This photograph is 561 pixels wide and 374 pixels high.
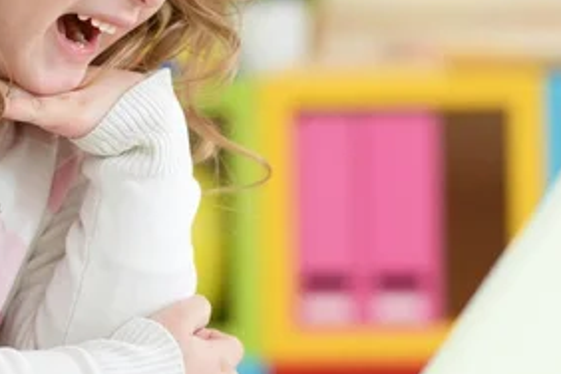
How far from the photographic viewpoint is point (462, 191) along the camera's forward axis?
9.85 ft

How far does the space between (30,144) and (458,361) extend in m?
0.55

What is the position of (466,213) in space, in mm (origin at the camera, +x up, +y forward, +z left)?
(-42, 2998, -291)

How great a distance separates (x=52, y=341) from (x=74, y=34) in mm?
193

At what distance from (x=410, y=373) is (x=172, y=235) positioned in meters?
1.54

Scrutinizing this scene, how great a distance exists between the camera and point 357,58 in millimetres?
2808

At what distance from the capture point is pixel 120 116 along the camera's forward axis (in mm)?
1192

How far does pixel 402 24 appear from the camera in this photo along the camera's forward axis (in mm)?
2807

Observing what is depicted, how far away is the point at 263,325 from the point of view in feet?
8.83

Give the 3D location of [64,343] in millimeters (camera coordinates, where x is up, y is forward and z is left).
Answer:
(-97, 1201, 134)

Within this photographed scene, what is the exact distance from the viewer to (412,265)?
106 inches

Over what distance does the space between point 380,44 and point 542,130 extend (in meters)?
0.29

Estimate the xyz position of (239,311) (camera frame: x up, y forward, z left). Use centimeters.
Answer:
(-18, 271, 6)

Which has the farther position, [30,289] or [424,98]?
[424,98]

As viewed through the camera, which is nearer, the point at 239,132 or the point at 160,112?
the point at 160,112

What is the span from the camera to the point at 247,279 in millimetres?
2709

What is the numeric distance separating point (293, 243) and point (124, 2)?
1.56m

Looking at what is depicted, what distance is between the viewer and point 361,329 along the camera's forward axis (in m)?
2.70

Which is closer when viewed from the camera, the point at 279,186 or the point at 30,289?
the point at 30,289

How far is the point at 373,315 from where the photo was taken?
270cm

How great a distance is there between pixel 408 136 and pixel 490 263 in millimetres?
307
